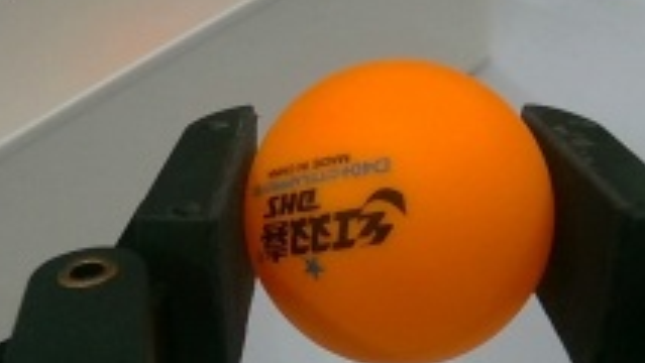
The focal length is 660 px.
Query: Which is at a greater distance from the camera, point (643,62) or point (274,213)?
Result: My answer is point (643,62).
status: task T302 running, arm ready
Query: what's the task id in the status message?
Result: it's T302
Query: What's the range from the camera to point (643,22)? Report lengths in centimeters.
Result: The depth is 30.8 cm.
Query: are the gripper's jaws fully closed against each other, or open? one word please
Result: open
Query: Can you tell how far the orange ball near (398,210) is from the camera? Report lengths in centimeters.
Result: I'd estimate 7.7 cm.
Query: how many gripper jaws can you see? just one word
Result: two
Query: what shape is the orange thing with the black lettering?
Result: it's round, like a sphere.
